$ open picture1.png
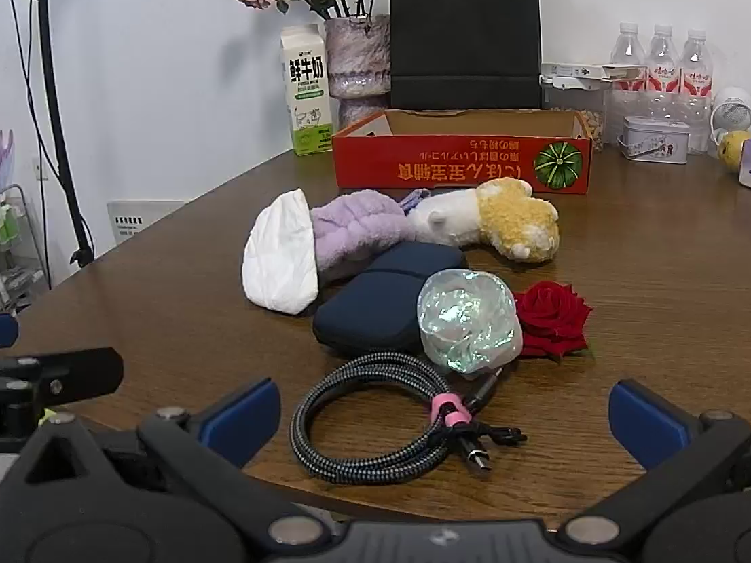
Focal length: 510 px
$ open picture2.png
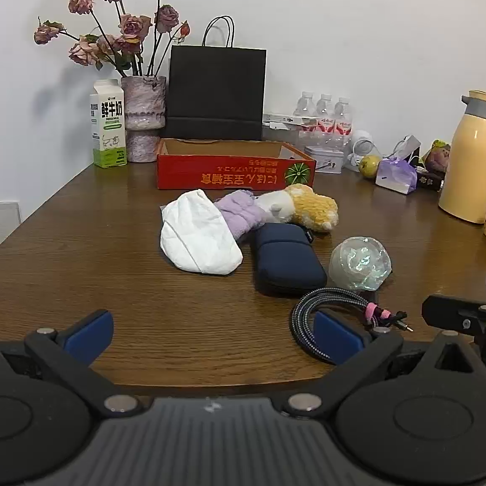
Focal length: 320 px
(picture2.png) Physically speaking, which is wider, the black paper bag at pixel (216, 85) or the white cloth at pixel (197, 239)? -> the black paper bag
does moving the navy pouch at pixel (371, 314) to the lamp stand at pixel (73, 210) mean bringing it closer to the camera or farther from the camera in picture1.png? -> farther
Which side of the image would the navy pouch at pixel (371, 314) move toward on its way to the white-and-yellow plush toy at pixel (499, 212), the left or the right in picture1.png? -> right
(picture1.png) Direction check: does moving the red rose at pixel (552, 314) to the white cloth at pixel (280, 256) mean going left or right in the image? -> left
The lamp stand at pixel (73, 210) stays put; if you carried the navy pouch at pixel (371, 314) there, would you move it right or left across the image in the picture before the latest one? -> left
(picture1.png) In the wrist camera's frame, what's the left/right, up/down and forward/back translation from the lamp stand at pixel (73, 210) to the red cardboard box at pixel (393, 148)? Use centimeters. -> 68.2 centimeters to the right / 3.5 centimeters up / 19.7 centimeters back
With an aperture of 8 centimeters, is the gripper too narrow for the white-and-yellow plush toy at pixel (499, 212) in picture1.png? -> no
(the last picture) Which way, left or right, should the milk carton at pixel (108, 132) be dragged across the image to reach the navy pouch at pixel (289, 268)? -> right
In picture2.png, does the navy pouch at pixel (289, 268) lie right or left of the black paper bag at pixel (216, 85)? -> right
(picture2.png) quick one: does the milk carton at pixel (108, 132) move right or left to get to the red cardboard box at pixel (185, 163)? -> right
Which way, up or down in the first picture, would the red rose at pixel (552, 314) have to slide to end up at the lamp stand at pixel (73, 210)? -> up
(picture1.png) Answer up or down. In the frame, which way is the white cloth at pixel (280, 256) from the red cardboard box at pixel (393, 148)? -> down
